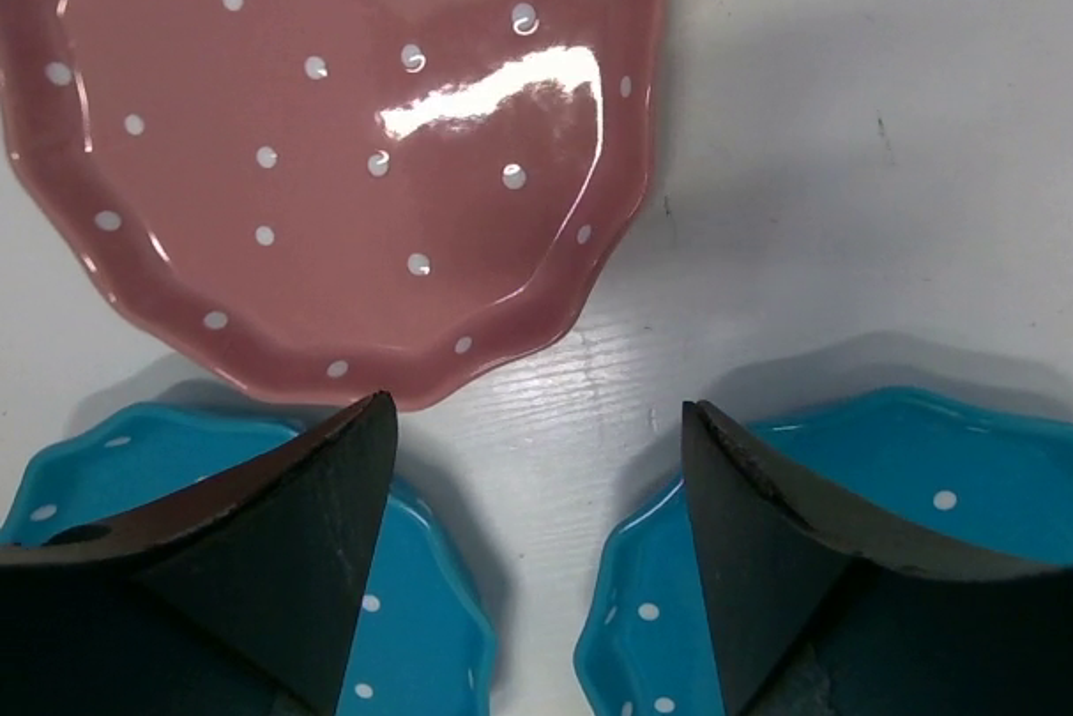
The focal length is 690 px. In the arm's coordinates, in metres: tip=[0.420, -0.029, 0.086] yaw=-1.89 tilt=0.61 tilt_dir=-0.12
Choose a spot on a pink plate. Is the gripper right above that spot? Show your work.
Pink plate: pixel (331, 137)
Where the gripper would land: (569, 338)
Offset right in the picture ~ -0.075 m
Offset up in the picture ~ 0.055 m
Picture right, in the arm's axes = (cos(yaw), sin(yaw)) = (cos(-1.89), sin(-1.89)) = (-0.314, -0.949)
Picture up, in the arm's axes = (-sin(yaw), cos(yaw)) = (0.949, -0.314)
Move = offset right * picture right + offset up * picture up = -0.075 * (-0.314, -0.949) + 0.055 * (0.949, -0.314) = (0.076, 0.054) m
Goal = tip + move = (0.420, -0.029) + (0.076, 0.054) = (0.496, 0.025) m
Length of the move = sqrt(0.076**2 + 0.054**2) = 0.093 m
Lined up (within 0.02 m)? 0.093 >= 0.02, so no
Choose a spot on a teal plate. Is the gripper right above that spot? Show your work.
Teal plate: pixel (421, 660)
Where the gripper would land: (569, 338)
Offset right in the picture ~ -0.058 m
Offset up in the picture ~ -0.137 m
Picture right, in the arm's axes = (cos(yaw), sin(yaw)) = (cos(-1.89), sin(-1.89)) = (-0.314, -0.949)
Picture up, in the arm's axes = (-sin(yaw), cos(yaw)) = (0.949, -0.314)
Move = offset right * picture right + offset up * picture up = -0.058 * (-0.314, -0.949) + (-0.137) * (0.949, -0.314) = (-0.112, 0.098) m
Goal = tip + move = (0.420, -0.029) + (-0.112, 0.098) = (0.308, 0.069) m
Length of the move = sqrt((-0.112)**2 + 0.098**2) = 0.149 m
Lined up (within 0.02 m)? 0.149 >= 0.02, so no
